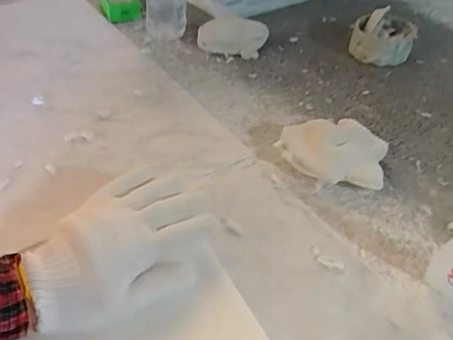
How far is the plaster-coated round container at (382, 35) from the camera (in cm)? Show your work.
Opposite edges: (350, 37), (416, 37)
True size ≈ 9.6 cm
Size in the image = 416 - 350 = 66 px
Focal length ≈ 460 px
Depth = focal length * true size / size in the image = 460 * 9.6 / 66 = 66.9 cm
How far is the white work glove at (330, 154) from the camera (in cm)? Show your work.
Opposite edges: (273, 143), (384, 158)
True size ≈ 12.1 cm
Size in the image = sqrt((384 - 273)^2 + (158 - 143)^2) = 112 px
Depth = focal length * true size / size in the image = 460 * 12.1 / 112 = 49.7 cm
